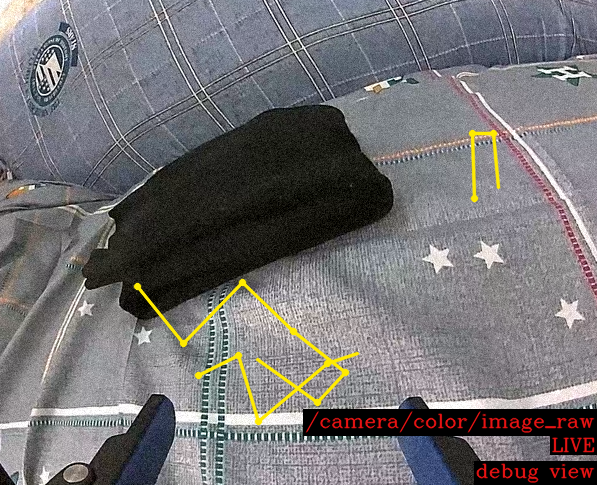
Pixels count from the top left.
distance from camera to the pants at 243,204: 221 mm
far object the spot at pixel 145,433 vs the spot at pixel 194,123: the spot at pixel 194,123
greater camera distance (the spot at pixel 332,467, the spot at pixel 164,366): the spot at pixel 164,366
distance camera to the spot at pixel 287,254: 234 mm
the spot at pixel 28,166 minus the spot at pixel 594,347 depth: 440 mm
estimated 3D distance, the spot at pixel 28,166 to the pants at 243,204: 626 mm
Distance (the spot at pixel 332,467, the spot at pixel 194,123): 521 mm
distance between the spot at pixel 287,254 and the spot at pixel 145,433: 160 mm
